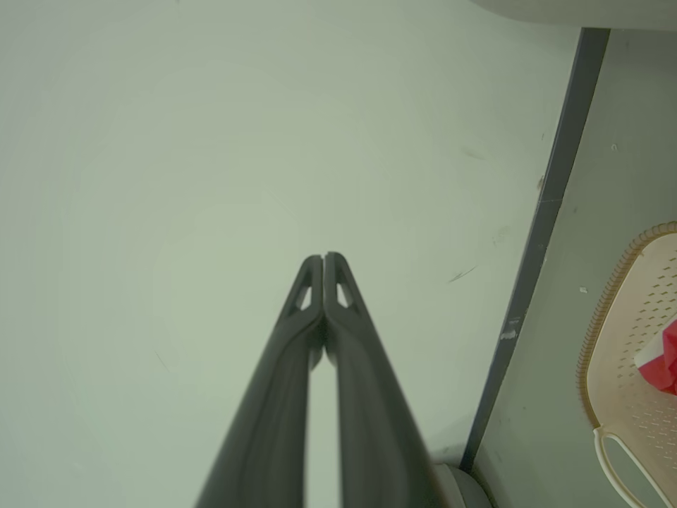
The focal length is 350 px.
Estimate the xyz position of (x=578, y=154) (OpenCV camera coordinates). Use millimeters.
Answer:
(381, -159, 578)

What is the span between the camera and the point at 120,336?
0.65m

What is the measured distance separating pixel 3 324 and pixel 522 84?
966mm

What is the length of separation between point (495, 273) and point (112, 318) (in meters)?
0.75

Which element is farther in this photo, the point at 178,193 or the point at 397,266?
the point at 397,266

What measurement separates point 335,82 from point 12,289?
638mm

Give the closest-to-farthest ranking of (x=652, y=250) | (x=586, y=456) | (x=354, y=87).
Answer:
(x=652, y=250)
(x=354, y=87)
(x=586, y=456)

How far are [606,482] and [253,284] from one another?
689 mm

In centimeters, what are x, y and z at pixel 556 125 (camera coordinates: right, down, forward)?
(33.6, -19.8, 55.8)

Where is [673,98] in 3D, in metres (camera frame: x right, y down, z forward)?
(0.396, -0.184, 0.423)

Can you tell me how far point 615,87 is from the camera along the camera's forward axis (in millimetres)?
496

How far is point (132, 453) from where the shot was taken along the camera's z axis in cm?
89.4

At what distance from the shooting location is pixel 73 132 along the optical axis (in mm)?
435

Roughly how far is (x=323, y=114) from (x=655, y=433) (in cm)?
56.3

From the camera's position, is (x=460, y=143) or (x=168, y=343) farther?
(x=168, y=343)

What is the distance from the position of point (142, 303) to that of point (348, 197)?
422mm

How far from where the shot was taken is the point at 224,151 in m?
0.49

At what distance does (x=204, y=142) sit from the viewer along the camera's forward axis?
48.1 centimetres

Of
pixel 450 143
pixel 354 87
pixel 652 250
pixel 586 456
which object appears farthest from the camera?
pixel 586 456

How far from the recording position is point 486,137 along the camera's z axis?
0.55 m

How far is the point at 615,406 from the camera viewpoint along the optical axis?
0.44 meters

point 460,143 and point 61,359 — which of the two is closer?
point 460,143

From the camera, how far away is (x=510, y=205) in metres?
0.63
